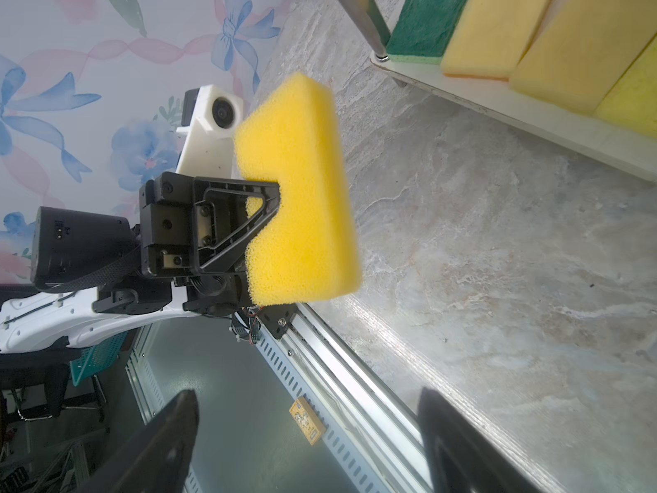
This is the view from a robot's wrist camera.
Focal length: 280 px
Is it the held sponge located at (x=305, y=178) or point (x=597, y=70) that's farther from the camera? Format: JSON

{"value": "point (x=597, y=70)"}

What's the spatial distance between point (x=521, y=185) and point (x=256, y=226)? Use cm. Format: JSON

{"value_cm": 30.9}

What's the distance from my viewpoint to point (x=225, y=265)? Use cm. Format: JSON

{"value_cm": 19.2}

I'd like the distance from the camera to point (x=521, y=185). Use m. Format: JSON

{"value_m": 0.329}

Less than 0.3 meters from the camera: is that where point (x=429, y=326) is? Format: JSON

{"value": false}

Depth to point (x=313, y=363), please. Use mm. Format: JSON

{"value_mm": 454}

